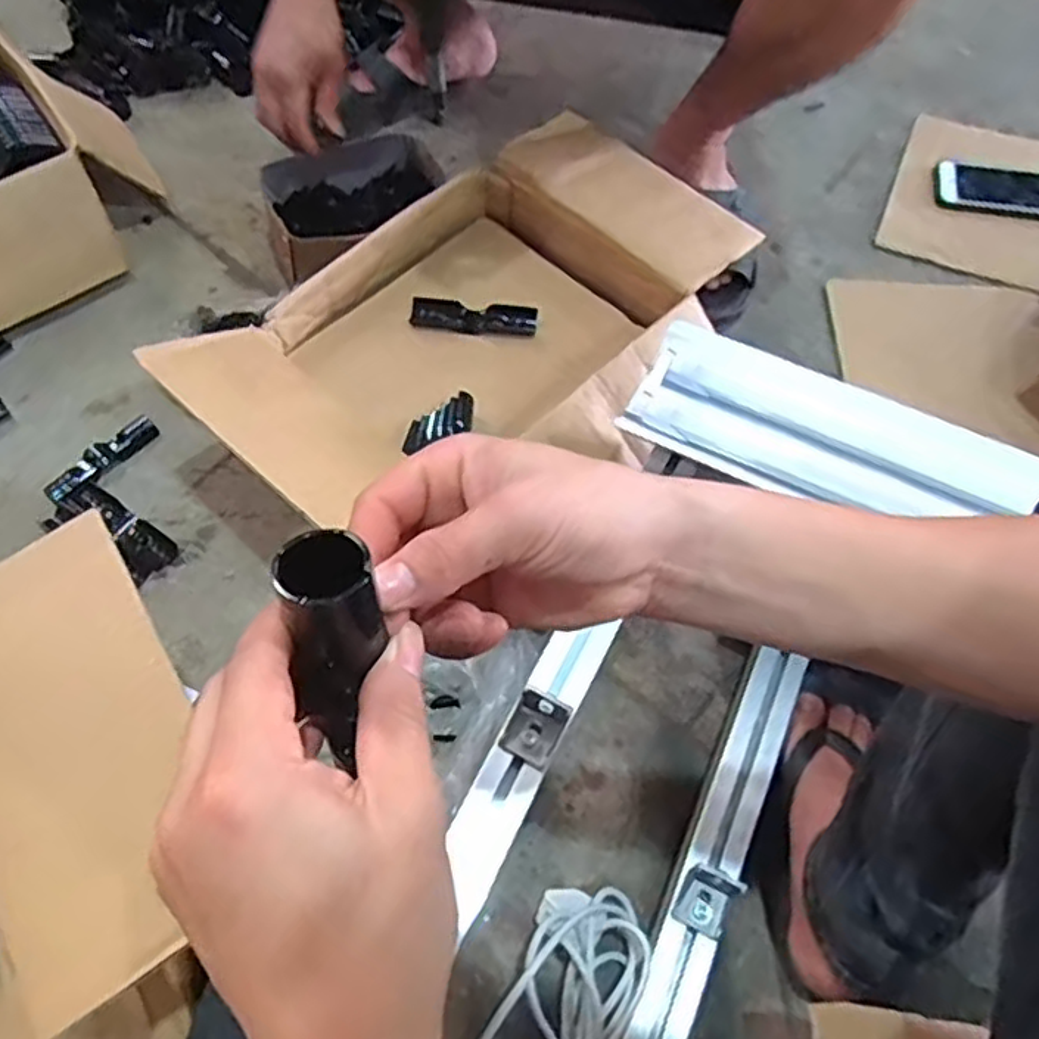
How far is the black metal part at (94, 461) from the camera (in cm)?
87.1
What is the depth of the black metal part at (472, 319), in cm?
85.0
